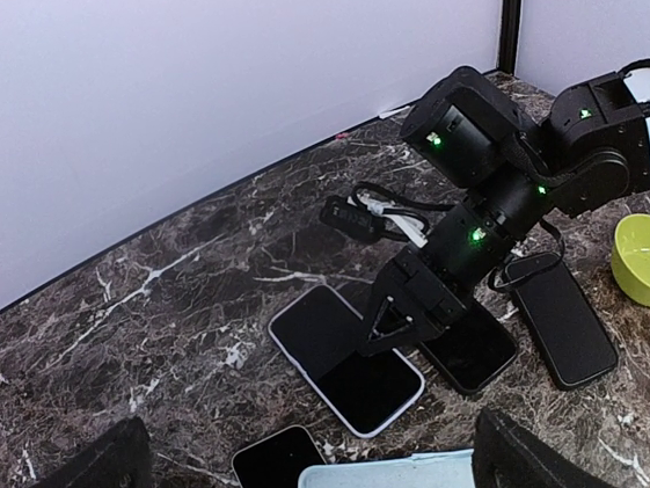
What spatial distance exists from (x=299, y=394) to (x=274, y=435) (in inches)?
1.83

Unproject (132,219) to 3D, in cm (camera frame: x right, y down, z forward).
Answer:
(-27.2, -3.3, 51.8)

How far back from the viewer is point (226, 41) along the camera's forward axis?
0.45 m

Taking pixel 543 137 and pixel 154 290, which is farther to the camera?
pixel 154 290

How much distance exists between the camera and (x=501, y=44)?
735 mm

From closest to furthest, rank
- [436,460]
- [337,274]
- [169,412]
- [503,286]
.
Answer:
[436,460] < [169,412] < [503,286] < [337,274]

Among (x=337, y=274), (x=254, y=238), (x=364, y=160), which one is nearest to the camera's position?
(x=337, y=274)

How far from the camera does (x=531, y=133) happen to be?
23.4 cm

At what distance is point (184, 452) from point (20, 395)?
235 mm

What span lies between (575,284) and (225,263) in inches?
15.44

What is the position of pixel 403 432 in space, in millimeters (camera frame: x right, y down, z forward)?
(67, 157, 303)

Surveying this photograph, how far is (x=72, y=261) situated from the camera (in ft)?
1.62

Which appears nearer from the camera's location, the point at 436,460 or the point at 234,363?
the point at 436,460

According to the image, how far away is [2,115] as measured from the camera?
13.21 inches

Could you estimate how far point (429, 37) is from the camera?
0.62 m

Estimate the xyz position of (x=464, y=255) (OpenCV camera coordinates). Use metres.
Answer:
(0.100, 0.009, 0.276)

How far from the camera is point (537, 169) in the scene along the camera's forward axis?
0.23 m

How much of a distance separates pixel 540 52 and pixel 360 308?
2.255ft

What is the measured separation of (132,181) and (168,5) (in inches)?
9.25

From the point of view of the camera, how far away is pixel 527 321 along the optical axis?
13.72 inches

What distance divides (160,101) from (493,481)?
1.642ft

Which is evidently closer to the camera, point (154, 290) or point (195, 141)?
point (154, 290)

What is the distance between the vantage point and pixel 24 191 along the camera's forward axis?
0.40 meters
